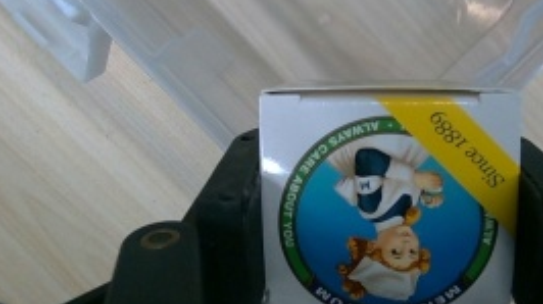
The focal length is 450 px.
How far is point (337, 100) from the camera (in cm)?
7.3
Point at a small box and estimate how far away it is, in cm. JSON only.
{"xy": [390, 158], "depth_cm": 7.4}
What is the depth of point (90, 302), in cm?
6.6
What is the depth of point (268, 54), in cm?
25.8
